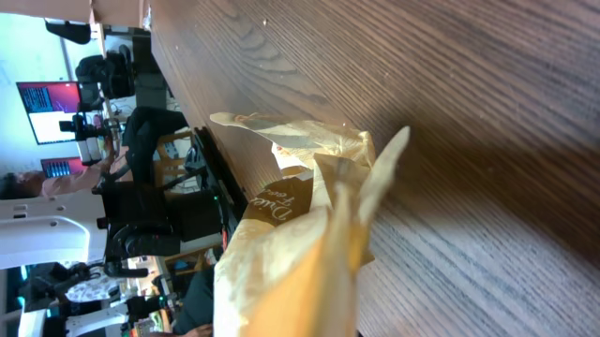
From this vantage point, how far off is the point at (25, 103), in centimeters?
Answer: The depth is 287.4cm.
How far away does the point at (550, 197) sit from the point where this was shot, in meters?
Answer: Looks like 0.133m.
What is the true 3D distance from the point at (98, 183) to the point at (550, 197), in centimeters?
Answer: ~39.7cm
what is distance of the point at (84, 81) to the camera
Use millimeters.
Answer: It's 3290mm away.
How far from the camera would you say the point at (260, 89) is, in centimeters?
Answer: Estimated at 33.8cm.
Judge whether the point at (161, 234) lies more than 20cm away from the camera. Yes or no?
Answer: Yes.
